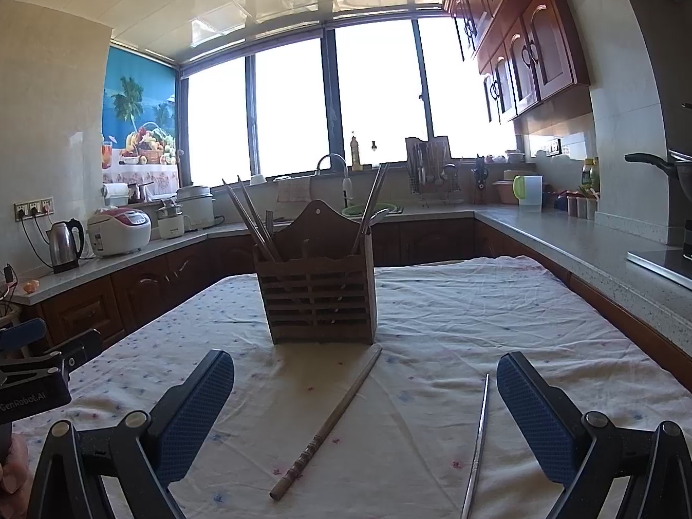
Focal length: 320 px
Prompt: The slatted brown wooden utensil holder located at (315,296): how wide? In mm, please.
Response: Approx. 152 millimeters.

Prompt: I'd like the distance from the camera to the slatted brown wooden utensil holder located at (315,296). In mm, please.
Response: Approx. 394 millimeters.

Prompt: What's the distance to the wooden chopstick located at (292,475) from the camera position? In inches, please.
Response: Approx. 7.4 inches.

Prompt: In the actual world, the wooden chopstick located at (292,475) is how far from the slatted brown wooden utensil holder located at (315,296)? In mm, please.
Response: Approx. 234 millimeters.

